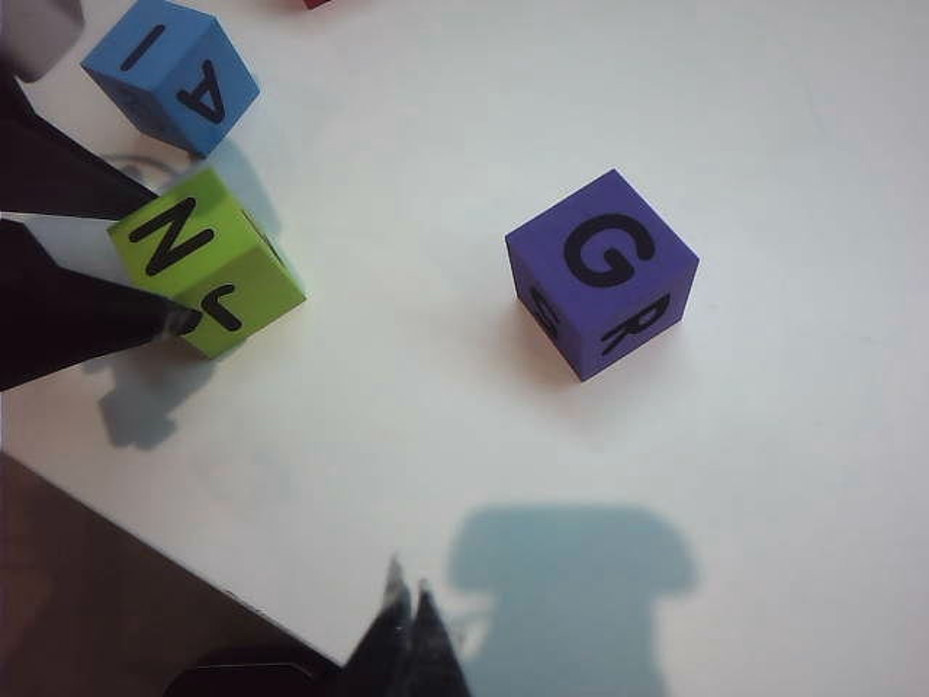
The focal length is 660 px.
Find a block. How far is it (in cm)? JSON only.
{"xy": [604, 272], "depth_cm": 23.4}
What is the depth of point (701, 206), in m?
0.29
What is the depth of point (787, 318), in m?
0.27
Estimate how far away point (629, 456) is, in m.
0.26
